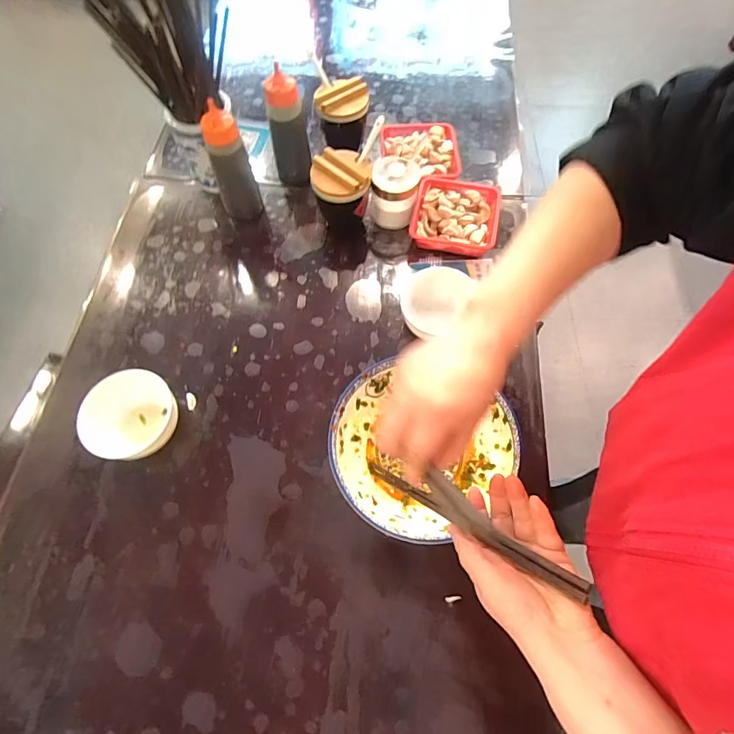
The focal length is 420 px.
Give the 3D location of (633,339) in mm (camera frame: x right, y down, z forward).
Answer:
(840, -88, 1315)

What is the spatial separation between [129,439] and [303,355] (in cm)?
24.7

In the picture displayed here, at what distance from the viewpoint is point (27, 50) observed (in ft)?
5.65

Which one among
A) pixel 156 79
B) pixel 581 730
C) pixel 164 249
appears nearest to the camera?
pixel 581 730

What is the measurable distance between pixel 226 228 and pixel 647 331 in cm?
128.0

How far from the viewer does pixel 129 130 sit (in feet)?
6.71

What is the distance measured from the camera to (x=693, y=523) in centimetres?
20.8

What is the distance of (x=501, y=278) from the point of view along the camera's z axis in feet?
1.06

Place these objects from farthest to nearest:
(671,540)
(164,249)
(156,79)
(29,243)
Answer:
(29,243)
(164,249)
(156,79)
(671,540)

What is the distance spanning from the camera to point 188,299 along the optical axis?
640 millimetres

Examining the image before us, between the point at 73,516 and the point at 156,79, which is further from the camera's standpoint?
the point at 156,79

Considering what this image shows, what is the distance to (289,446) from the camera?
55.0cm

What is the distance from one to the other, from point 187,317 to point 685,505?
61.0 cm

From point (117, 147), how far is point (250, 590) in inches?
91.01

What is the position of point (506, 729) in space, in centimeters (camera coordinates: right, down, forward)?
(14.0, 36.4, 41.9)

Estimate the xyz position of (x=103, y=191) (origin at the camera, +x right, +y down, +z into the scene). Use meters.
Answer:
(-1.326, -0.881, 2.098)

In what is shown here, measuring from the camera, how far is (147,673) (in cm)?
43.7

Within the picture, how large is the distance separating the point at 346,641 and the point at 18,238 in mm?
2349

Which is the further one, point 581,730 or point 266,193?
point 266,193

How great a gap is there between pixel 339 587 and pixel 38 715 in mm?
325

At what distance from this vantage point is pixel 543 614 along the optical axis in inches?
11.71

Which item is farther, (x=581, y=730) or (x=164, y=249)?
(x=164, y=249)

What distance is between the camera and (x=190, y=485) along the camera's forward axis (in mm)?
523
